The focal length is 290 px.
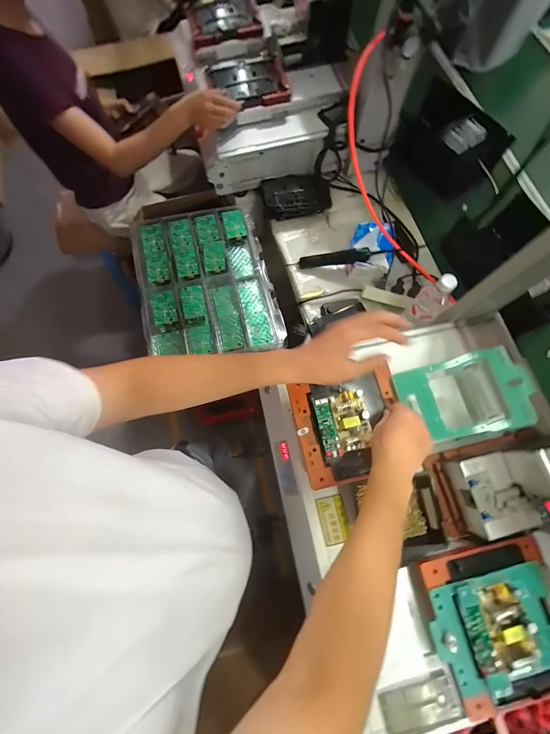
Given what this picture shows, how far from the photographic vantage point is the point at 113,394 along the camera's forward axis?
40.1cm

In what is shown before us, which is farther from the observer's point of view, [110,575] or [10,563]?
[110,575]

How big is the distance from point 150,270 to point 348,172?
708mm

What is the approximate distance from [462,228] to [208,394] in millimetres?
1041

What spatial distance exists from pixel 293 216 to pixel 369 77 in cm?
35.1

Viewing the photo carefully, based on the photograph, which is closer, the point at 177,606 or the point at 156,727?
the point at 156,727

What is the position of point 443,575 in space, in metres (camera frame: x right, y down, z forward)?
(0.266, 0.329, 0.454)

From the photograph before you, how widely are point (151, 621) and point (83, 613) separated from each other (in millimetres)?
61

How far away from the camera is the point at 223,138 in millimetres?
834

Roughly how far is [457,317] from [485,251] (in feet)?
1.762

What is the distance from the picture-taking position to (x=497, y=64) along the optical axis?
1114mm

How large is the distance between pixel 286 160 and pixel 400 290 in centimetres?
53.3

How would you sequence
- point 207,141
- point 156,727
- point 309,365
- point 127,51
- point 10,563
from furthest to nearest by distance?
point 127,51
point 207,141
point 309,365
point 156,727
point 10,563

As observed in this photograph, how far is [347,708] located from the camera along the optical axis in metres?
0.252

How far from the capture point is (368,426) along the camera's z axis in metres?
0.519

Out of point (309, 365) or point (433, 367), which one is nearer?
point (309, 365)

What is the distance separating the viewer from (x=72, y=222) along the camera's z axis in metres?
1.214

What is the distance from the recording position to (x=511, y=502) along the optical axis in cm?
46.6

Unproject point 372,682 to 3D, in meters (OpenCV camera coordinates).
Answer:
(0.091, 0.295, 0.268)

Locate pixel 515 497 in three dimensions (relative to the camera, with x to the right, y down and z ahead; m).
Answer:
(0.392, 0.212, 0.468)

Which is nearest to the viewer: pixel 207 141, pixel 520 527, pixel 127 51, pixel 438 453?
pixel 520 527

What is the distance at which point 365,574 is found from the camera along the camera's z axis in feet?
1.065

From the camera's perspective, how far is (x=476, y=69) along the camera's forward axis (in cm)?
112.8
